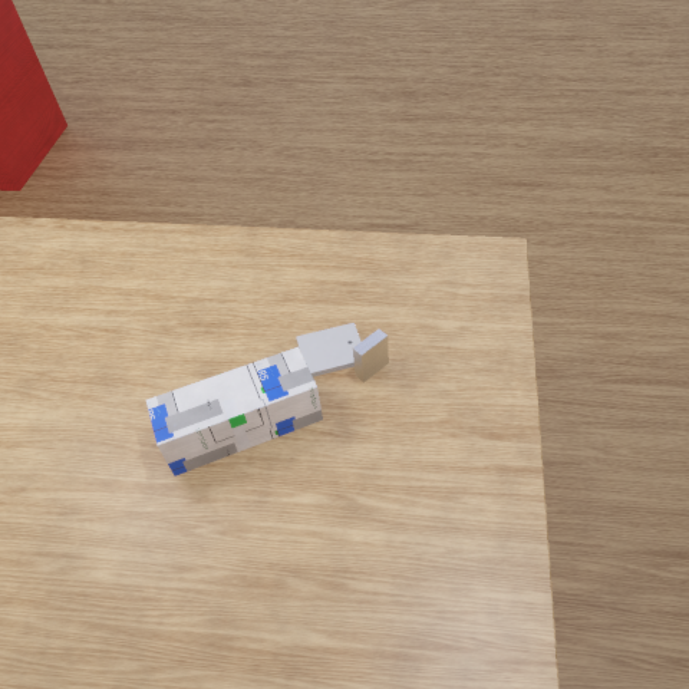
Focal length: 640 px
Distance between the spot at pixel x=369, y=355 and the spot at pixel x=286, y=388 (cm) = 14.3
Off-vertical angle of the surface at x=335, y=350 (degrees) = 90
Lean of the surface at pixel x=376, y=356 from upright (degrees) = 0
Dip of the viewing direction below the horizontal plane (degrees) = 50
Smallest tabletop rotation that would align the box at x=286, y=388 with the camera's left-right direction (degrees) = 22
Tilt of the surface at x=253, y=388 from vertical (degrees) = 90
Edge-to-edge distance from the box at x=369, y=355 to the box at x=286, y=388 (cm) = 7.5
